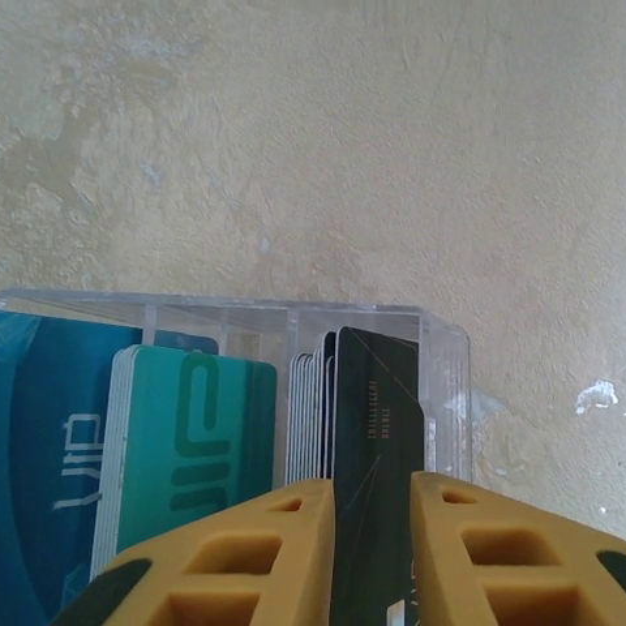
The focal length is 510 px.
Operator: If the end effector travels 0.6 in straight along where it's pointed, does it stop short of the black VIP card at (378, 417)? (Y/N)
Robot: Y
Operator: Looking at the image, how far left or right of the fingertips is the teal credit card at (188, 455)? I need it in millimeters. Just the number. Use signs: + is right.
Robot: -42
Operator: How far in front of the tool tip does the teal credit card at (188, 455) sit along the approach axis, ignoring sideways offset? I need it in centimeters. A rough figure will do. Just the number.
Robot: 2
